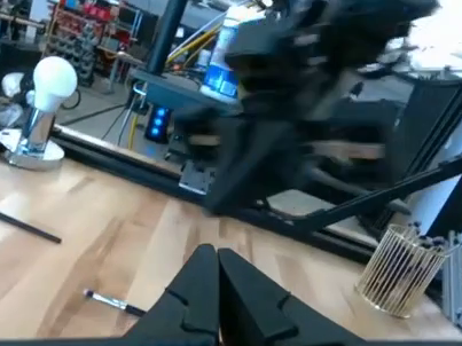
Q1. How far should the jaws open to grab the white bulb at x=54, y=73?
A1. about 0.055 metres

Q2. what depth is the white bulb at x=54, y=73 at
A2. about 0.506 metres

